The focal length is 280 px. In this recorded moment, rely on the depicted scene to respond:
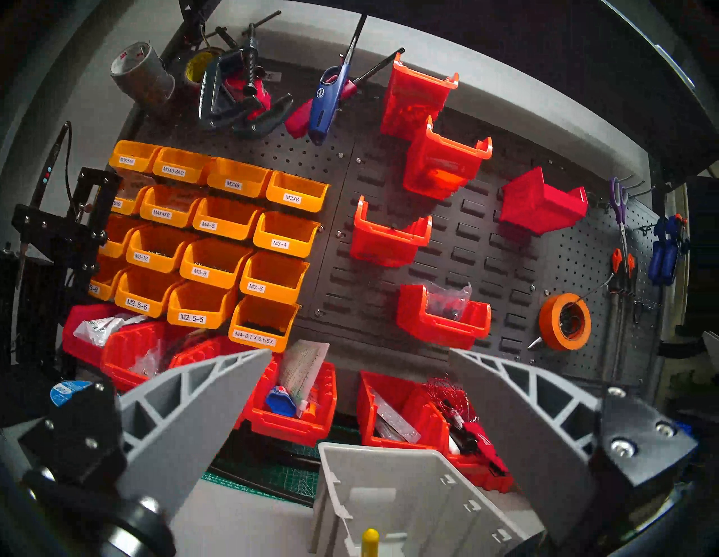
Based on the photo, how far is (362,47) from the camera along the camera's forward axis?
0.659 m

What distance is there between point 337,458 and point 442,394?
0.884ft

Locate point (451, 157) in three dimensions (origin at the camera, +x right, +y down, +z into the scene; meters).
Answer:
(0.135, -0.178, 0.383)

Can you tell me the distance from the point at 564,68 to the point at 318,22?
651mm

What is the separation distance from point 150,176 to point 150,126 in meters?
0.163

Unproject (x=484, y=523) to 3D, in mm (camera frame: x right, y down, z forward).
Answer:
(111, 217, 201)

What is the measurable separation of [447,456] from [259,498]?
248mm

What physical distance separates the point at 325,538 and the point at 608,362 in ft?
2.385

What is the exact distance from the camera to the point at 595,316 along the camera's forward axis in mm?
565

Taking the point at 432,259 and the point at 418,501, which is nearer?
the point at 418,501

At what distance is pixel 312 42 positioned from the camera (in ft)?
2.127

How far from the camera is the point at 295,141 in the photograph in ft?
1.680

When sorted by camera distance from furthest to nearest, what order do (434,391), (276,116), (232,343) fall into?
(434,391) → (232,343) → (276,116)

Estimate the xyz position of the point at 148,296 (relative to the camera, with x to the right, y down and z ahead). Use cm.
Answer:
(-38.2, 3.0, 45.5)

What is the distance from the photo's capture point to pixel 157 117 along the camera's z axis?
1.525 ft

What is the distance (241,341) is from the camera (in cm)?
40.7

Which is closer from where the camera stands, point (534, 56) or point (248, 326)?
point (248, 326)

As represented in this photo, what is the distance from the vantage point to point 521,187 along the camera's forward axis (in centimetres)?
47.9

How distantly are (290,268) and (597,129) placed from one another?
105.2 cm

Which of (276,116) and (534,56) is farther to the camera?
(534,56)

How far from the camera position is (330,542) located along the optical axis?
0.619 ft

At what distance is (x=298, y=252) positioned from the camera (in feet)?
1.386

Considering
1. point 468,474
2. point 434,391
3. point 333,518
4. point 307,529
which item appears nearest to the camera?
point 333,518
